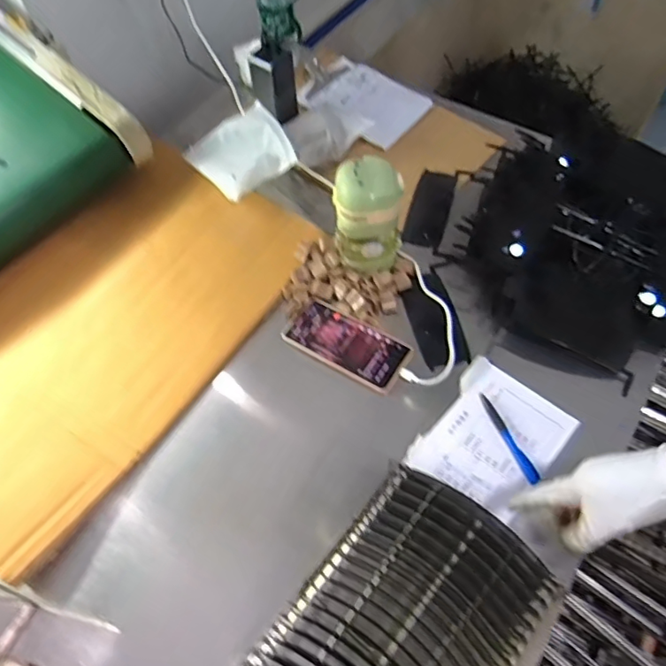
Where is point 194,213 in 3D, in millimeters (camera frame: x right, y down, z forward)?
(-207, -178, 816)

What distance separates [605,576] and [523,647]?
1.462ft

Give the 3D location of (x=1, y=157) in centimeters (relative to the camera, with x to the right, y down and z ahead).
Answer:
(-44.3, -23.4, 73.9)

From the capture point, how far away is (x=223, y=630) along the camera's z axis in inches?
23.08

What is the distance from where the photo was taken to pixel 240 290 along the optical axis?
2.594 ft

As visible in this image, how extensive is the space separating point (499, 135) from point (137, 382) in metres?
0.698

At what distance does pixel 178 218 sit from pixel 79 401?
0.997 ft

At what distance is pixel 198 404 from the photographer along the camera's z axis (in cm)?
68.9

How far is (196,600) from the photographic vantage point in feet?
1.941

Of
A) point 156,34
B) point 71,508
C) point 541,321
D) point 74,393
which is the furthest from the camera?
point 156,34

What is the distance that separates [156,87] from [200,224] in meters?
0.483

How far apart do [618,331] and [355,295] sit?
354 mm

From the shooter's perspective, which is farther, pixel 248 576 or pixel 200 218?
pixel 200 218

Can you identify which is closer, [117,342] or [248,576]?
[248,576]

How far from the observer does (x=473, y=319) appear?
0.762m

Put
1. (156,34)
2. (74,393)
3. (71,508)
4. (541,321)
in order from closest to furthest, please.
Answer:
(71,508)
(74,393)
(541,321)
(156,34)

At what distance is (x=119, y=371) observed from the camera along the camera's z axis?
0.708 metres

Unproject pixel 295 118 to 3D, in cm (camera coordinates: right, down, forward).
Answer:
(-6.2, -36.0, 91.9)

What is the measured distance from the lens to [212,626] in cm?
58.6

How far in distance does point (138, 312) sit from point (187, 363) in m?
0.099

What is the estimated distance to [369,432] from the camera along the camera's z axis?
66.3 centimetres

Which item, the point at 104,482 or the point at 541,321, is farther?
the point at 541,321

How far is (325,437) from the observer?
2.183 feet
